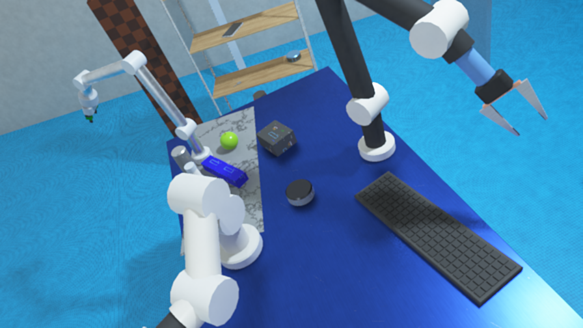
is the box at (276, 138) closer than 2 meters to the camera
yes
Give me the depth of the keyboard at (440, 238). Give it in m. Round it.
approx. 0.98 meters
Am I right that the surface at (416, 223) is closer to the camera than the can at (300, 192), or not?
yes
